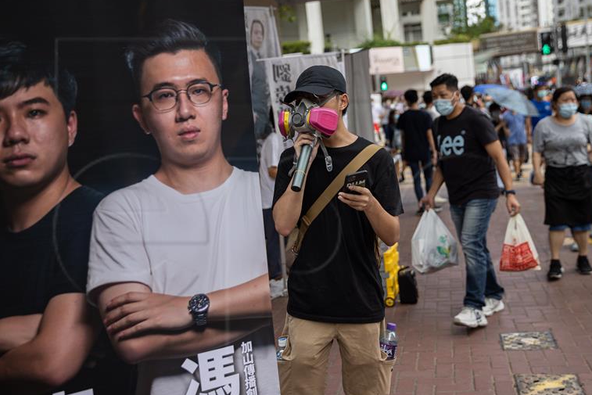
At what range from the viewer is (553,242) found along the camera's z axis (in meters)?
8.38

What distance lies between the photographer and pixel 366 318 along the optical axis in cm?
348

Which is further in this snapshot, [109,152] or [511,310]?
[511,310]

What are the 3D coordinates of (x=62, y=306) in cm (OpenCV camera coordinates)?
(-64, 30, 231)

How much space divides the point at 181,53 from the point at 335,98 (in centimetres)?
102

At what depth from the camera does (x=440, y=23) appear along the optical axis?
66.0 metres

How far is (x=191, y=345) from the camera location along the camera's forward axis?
8.55 ft

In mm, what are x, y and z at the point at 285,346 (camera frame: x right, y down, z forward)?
(-47, 643, 3609)

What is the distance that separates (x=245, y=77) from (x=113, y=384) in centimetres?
104

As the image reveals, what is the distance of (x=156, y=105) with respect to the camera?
8.15 ft

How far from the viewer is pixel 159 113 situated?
98.3 inches

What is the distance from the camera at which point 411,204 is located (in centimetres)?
1562

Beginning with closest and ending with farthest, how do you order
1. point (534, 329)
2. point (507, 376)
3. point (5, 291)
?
point (5, 291)
point (507, 376)
point (534, 329)

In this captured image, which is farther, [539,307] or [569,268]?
[569,268]

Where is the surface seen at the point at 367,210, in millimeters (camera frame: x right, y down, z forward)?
(282, 53, 3305)

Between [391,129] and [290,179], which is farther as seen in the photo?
[391,129]

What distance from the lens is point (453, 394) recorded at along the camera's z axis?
17.0ft

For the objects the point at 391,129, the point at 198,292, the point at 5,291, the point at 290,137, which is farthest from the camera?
the point at 391,129

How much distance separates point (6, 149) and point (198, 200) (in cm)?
63

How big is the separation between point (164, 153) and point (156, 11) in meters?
0.42

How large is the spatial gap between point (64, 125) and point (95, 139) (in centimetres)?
10

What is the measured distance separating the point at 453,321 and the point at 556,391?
169 cm

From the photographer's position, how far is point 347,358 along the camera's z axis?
141 inches
